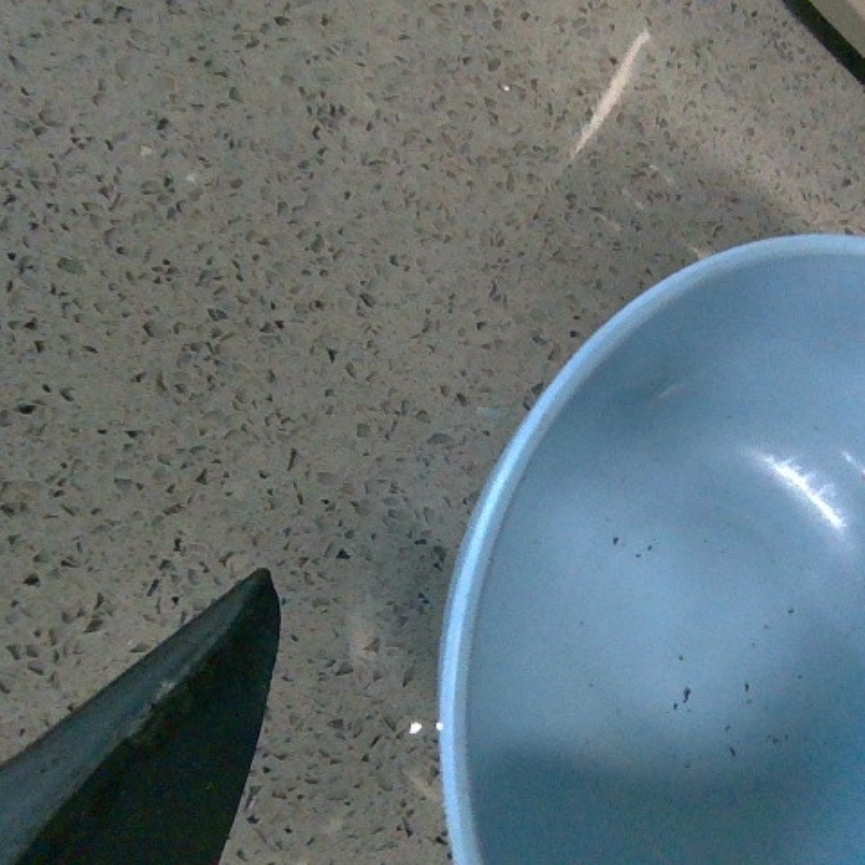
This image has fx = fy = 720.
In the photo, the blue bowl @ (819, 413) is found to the right of the gripper.
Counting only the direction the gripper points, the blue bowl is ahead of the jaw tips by five centimetres.
